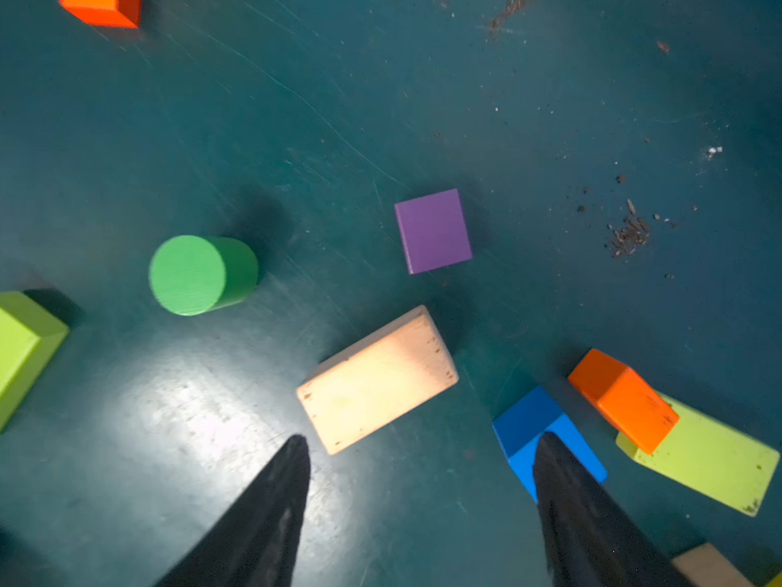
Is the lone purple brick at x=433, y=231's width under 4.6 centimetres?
yes
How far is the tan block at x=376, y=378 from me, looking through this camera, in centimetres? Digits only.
13.5
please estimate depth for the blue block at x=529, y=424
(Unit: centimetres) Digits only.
14.9
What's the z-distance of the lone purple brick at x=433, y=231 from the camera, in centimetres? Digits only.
15.0
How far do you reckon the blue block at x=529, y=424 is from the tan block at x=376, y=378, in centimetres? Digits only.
7.0
